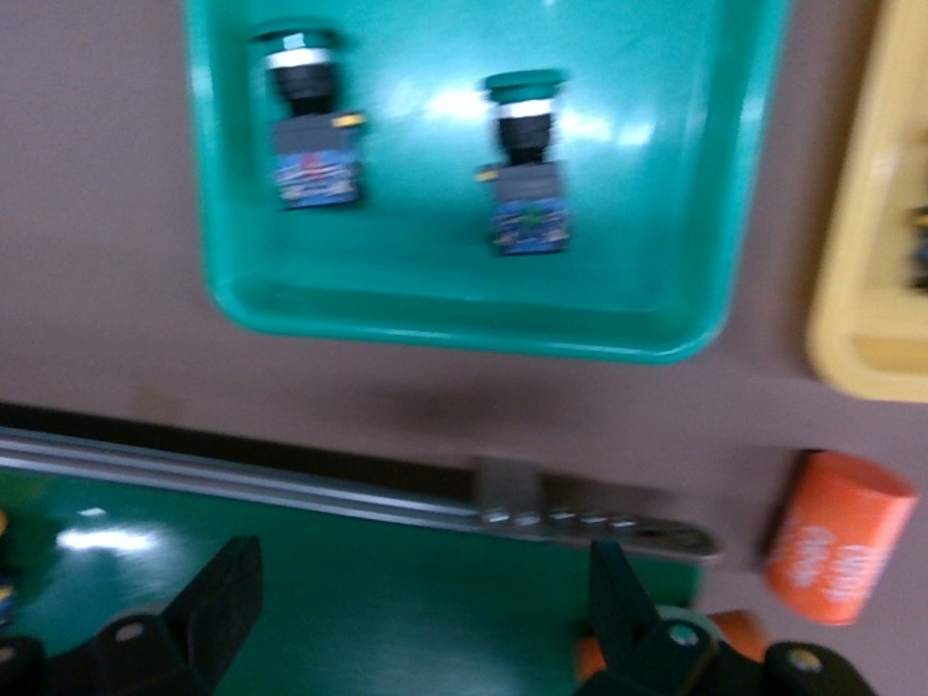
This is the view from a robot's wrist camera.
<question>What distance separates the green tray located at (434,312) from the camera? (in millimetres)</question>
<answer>The green tray located at (434,312) sits about 290 mm away.</answer>
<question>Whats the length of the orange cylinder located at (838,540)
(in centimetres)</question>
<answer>9.1 cm.</answer>
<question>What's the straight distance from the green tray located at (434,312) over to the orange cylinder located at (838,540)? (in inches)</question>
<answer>Approximately 9.4 in.</answer>
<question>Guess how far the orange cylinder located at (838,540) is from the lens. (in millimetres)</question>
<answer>284 mm from the camera.</answer>
